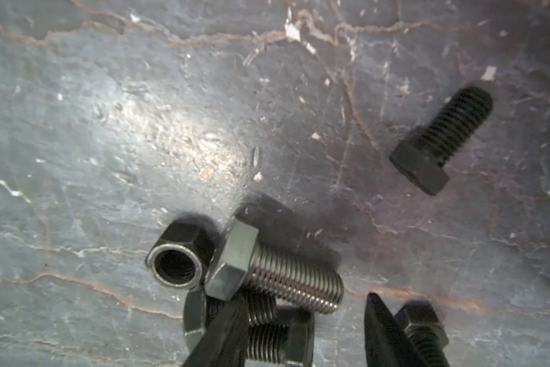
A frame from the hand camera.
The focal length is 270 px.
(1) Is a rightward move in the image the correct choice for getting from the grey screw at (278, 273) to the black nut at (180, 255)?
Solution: No
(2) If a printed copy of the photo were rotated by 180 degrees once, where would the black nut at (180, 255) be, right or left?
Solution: Right
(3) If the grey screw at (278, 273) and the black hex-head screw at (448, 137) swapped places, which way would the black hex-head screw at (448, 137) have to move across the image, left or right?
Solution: Left
